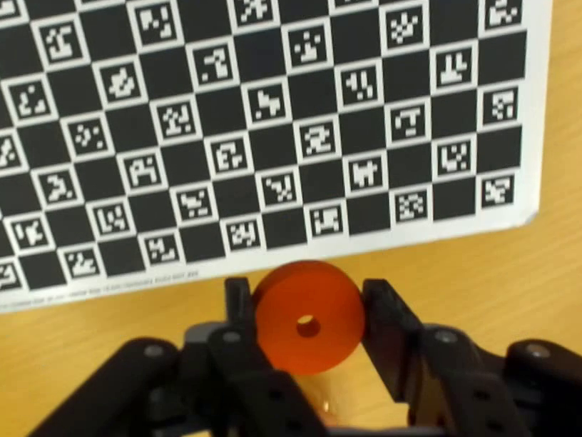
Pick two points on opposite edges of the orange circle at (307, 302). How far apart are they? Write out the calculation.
Actual span ≈ 3.7 cm
Edges: (303, 261), (316, 374)
Span in the image = √((316 - 303)² + (374 - 261)²) = 114 px
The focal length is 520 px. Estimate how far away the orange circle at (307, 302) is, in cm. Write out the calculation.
Depth = focal length · actual span / span in the image = 520 · 3.7 / 114 = 16.9 cm
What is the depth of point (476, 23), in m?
0.215
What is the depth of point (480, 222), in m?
0.250
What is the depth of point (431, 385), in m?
0.108
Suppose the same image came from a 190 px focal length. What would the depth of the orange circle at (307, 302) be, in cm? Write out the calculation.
Depth = focal length · actual span / span in the image = 190 · 3.7 / 114 = 6.2 cm
